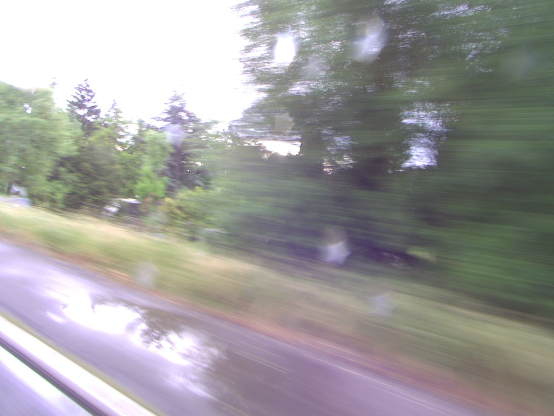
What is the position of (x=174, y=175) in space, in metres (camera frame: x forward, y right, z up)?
(27.66, -8.37, 2.57)

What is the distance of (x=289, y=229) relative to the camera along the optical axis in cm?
510

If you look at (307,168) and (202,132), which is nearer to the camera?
(307,168)

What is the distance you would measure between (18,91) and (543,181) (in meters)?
20.1

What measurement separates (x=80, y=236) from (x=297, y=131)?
486 centimetres

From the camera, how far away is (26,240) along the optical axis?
7.69m

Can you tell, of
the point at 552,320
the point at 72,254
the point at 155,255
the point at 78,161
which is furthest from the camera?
the point at 78,161

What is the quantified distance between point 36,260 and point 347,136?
6073 millimetres

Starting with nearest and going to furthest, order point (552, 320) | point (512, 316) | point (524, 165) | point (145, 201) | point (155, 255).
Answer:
1. point (552, 320)
2. point (524, 165)
3. point (512, 316)
4. point (155, 255)
5. point (145, 201)

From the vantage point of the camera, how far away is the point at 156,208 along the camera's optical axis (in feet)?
76.6

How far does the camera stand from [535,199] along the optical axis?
3.52 meters

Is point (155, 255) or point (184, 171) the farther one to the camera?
point (184, 171)

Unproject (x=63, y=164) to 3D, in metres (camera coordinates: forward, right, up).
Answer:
(18.76, -11.94, 2.36)

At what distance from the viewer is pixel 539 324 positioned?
12.9 feet

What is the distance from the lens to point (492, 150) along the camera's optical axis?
111 inches

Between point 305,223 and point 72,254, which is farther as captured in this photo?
point 72,254

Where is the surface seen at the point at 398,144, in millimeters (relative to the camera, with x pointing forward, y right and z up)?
(4480, 1557, 788)

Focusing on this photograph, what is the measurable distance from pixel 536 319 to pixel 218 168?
457cm

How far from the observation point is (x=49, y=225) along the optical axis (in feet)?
22.5

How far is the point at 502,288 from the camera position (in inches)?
135

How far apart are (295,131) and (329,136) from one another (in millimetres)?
488

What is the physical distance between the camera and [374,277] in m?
4.58

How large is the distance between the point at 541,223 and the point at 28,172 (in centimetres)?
1868
